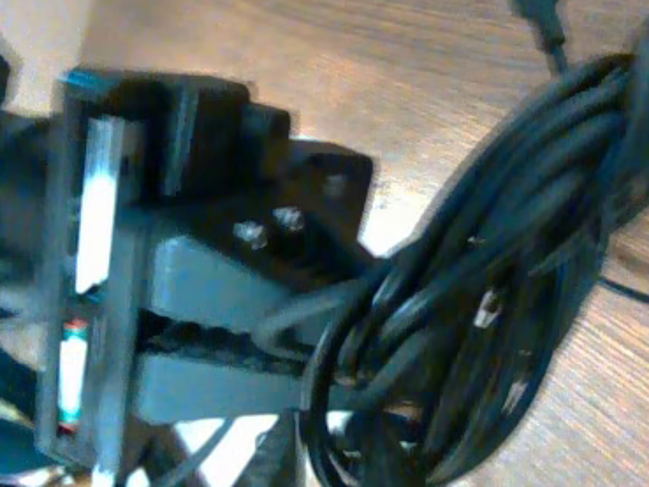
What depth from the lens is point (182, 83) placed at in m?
0.139

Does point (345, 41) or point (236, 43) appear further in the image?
point (236, 43)

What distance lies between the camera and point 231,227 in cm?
13.2

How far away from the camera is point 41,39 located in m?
0.712

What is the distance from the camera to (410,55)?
11.87 inches

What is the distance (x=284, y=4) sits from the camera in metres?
0.400

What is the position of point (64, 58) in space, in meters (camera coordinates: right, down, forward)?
(-0.335, -0.239, 0.736)

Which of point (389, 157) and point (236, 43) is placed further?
point (236, 43)

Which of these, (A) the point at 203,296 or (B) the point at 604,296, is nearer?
(A) the point at 203,296

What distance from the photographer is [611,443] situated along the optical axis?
8.03 inches

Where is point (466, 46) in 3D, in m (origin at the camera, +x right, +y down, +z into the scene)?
(0.070, -0.096, 0.274)

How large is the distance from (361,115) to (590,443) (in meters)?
0.203

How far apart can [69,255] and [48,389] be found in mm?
36

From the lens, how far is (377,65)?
32.0 centimetres

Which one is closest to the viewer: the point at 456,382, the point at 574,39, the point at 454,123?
the point at 456,382

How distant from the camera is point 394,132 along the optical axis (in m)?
0.304

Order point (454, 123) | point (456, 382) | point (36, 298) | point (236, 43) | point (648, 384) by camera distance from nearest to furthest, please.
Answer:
point (456, 382), point (36, 298), point (648, 384), point (454, 123), point (236, 43)

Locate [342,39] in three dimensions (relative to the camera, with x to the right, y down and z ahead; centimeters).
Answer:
(1.1, -12.5, 34.6)

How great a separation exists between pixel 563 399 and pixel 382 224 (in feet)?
0.412

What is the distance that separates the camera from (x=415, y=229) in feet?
0.930

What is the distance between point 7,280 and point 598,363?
19.7cm

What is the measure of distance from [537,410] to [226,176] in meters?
0.157
